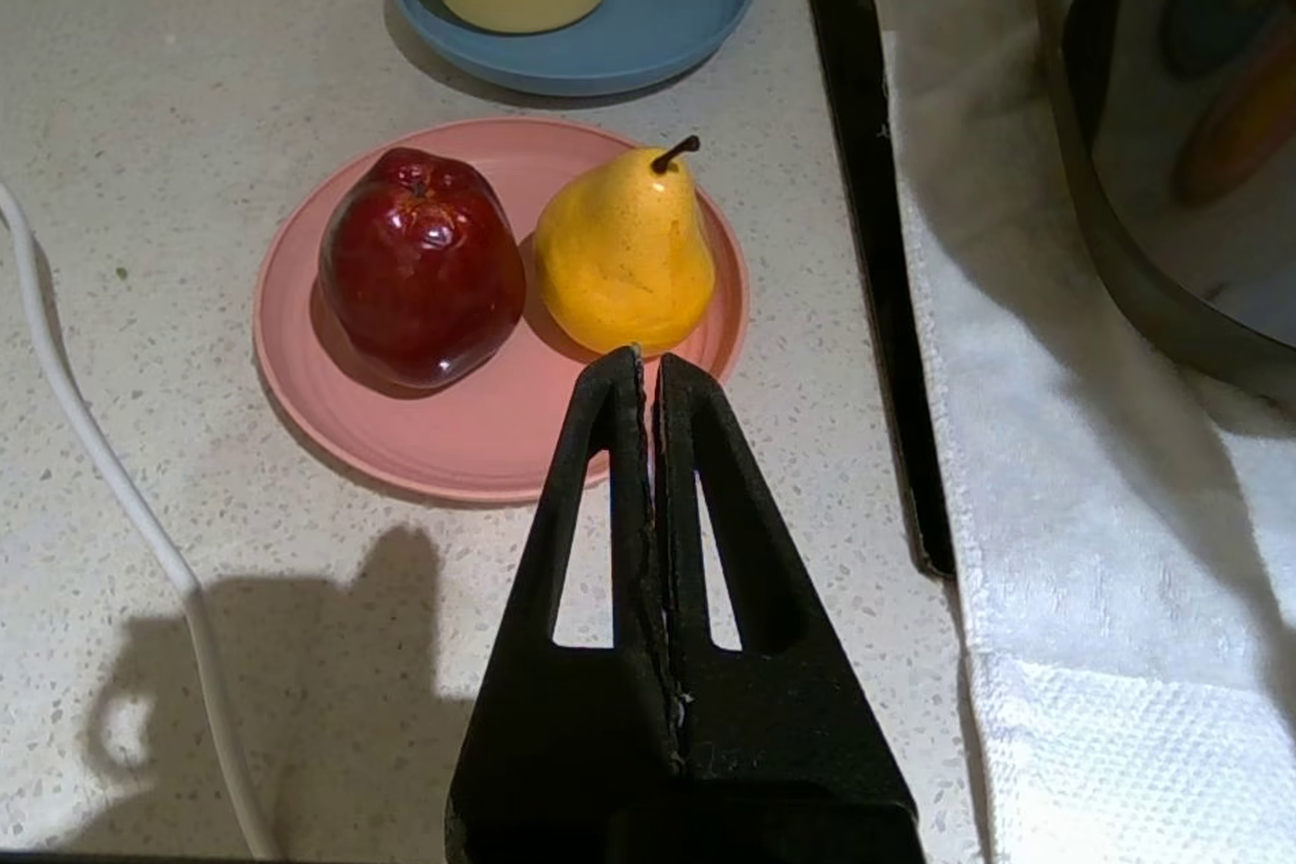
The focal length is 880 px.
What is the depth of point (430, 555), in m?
0.306
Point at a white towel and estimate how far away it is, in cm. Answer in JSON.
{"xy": [1184, 528], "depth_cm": 31.3}
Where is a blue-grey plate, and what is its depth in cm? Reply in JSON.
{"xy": [666, 15], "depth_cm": 47.3}
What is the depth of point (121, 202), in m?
0.390
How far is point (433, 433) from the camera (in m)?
0.324
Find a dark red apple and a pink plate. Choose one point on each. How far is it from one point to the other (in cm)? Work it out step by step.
Dark red apple: at (419, 250), depth ≈ 27.8 cm
Pink plate: at (456, 442), depth ≈ 32.3 cm
Offset across the image ≈ 6.2 cm
Depth offset = 32.3 − 27.8 = 4.5 cm
Straight-line distance = √(offset across the image² + depth offset²) = √(6.2² + 4.5²) = 7.7 cm
